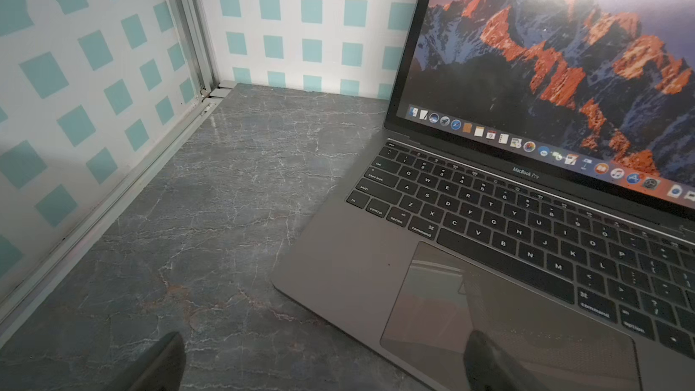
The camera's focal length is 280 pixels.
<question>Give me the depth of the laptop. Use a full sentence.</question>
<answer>Seen from the camera, the laptop lies at a depth of 251 millimeters.</answer>
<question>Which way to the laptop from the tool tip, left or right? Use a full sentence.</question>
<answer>To center on the laptop, the arm must translate right.</answer>
